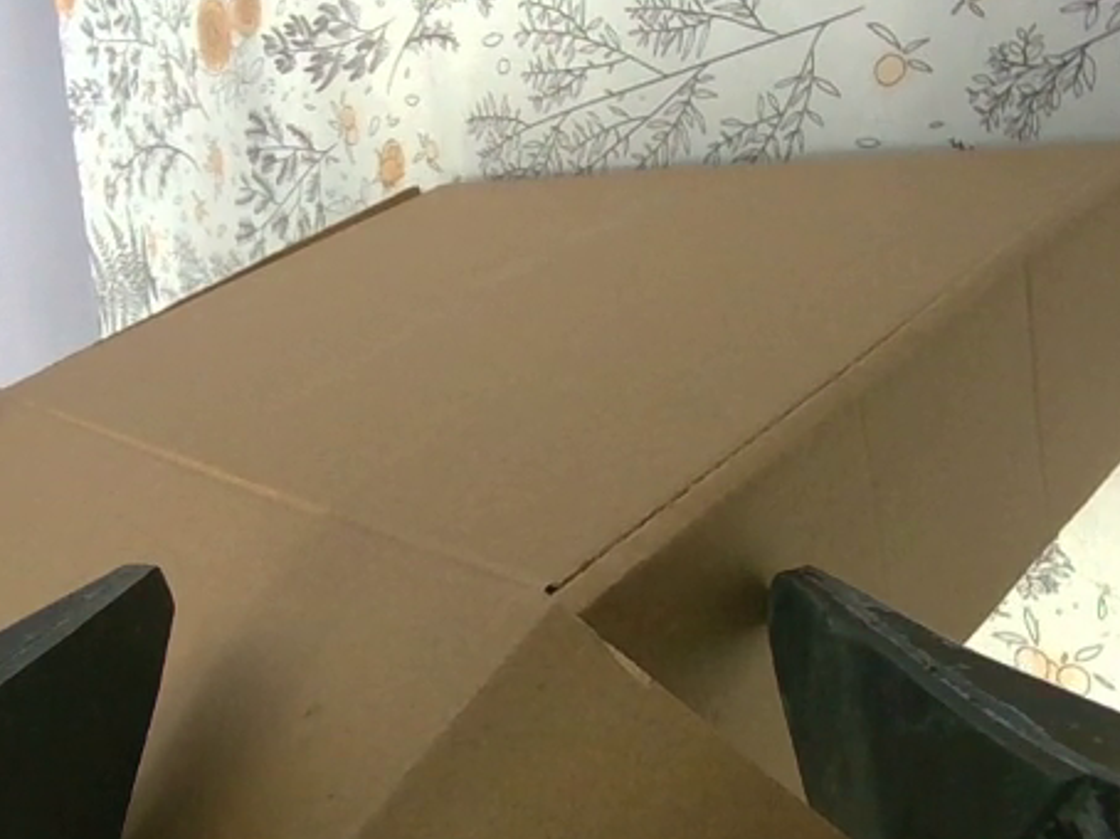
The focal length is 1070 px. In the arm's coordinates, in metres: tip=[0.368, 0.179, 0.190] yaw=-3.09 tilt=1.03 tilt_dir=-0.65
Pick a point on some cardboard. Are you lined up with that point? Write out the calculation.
Cardboard: at (474, 447)
Where the gripper would land if it went straight down: (468, 585)
Gap right in the picture ≈ -0.022 m
Gap up in the picture ≈ 0.011 m
Picture right, in the arm's axes = (cos(yaw), sin(yaw)) = (cos(-3.09), sin(-3.09)) = (-0.999, -0.052)
Picture up, in the arm's axes = (-sin(yaw), cos(yaw)) = (0.052, -0.999)
Move = gap right · picture right + gap up · picture up = -0.022 · (-0.999, -0.052) + 0.011 · (0.052, -0.999) = (0.023, -0.010) m
Target = tip + move = (0.368, 0.179) + (0.023, -0.010) = (0.391, 0.169) m
Distance to move = √(0.023² + (-0.010)²) = 0.025 m
Lined up (within 0.02 m)? 0.025 ≥ 0.02, so no
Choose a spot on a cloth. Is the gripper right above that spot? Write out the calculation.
Cloth: at (373, 20)
Where the gripper would land if it went straight down: (468, 585)
Gap right in the picture ≈ -0.299 m
Gap up in the picture ≈ 0.108 m
Picture right, in the arm's axes = (cos(yaw), sin(yaw)) = (cos(-3.09), sin(-3.09)) = (-0.999, -0.052)
Picture up, in the arm's axes = (-sin(yaw), cos(yaw)) = (0.052, -0.999)
Move = gap right · picture right + gap up · picture up = -0.299 · (-0.999, -0.052) + 0.108 · (0.052, -0.999) = (0.304, -0.092) m
Target = tip + move = (0.368, 0.179) + (0.304, -0.092) = (0.672, 0.087) m
Distance to move = √(0.304² + (-0.092)²) = 0.318 m
Lined up (within 0.02 m)? 0.318 ≥ 0.02, so no
